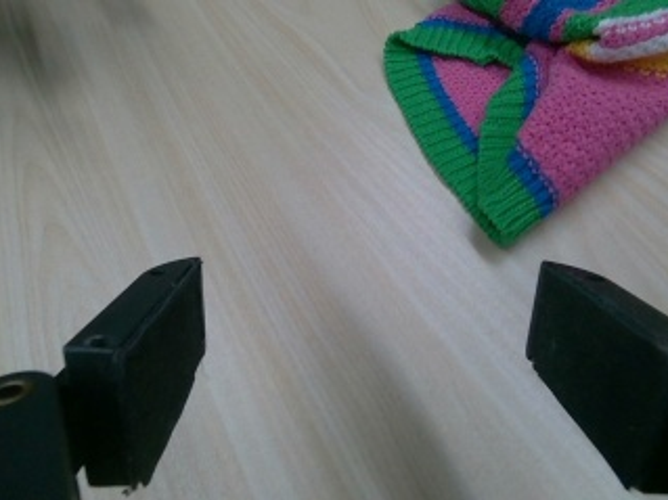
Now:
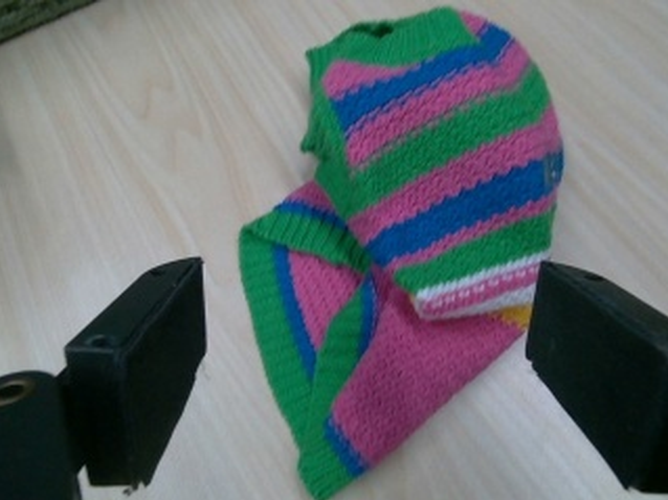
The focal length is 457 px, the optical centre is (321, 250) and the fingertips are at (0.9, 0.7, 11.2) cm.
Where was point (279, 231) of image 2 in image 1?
[424, 39]
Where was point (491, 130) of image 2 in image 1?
out of view
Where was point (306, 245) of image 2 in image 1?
[453, 49]
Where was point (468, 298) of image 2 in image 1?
[649, 29]
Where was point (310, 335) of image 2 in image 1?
[466, 120]
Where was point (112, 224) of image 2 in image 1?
[252, 56]
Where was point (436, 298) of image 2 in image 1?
[619, 25]
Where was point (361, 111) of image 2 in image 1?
out of view
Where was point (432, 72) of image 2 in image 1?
out of view
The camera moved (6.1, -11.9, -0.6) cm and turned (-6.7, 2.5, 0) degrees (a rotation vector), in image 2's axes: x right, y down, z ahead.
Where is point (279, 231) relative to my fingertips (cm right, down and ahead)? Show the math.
Same point in image 1: (424, 39)
Lens distortion: small
Corrected for the turn = (424, 39) rotated by (6.7, -2.5, 0) degrees = (409, -28)
Disparity in y = -28 - 231 = -259 px
Pixels from centre = -28 - 250 = -278 px
Depth = (focal length * move down - pixels from centre * move ahead) / disparity = (457 * (-11.9) - (-278) * (-0.6)) / (-259) = (-5438.3 - 166.8) / (-259) = -5605.1 / (-259) = 21.6 cm
Right of the camera = (x - centre x) * depth / focal length = (279 - 321) * 21.6 / 457 = -2.0 cm
Down from the camera = (y - centre y) * depth / focal length = (231 - 250) * 21.6 / 457 = -0.9 cm
From the fingertips = (right, down, depth) - fingertips = (-2.0, -0.9, 21.6) - (0.9, 0.7, 11.2) = (-2.9, -1.6, 10.4) cm
Between the fingers? no
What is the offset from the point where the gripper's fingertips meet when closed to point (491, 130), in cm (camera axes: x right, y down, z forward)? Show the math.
Same point in image 1: out of view, so can't triangulate
Depth by eye ≈ 17.3 cm
Right of the camera = (x - centre x) * depth / focal length = (491 - 321) * 17.3 / 457 = 6.4 cm
Down from the camera = (y - centre y) * depth / focal length = (130 - 250) * 17.3 / 457 = -4.5 cm
From the fingertips = (right, down, depth) - fingertips = (6.4, -4.5, 17.3) - (0.9, 0.7, 11.2) = (5.5, -5.2, 6.1) cm
Between the fingers? no
